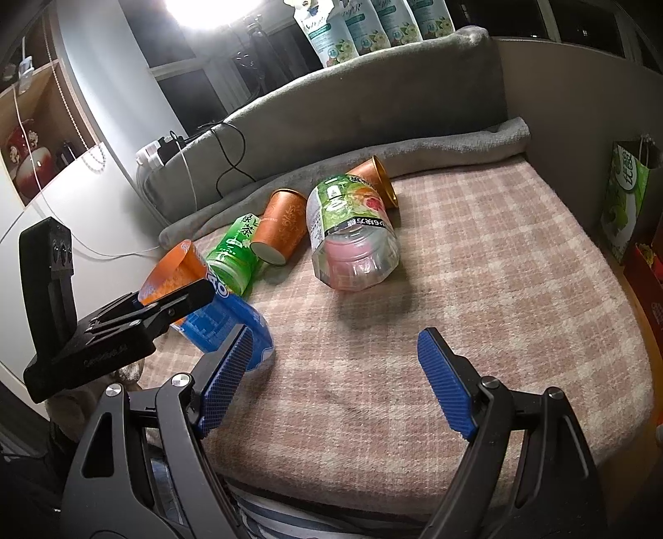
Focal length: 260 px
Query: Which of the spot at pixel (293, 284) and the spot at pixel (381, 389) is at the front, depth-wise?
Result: the spot at pixel (381, 389)
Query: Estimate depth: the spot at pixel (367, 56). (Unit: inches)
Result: 11.5 inches
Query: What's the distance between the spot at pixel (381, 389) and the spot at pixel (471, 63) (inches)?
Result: 17.1 inches
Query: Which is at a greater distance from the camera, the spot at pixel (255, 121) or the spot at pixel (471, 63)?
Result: the spot at pixel (255, 121)
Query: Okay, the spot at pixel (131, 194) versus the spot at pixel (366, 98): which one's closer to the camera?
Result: the spot at pixel (366, 98)
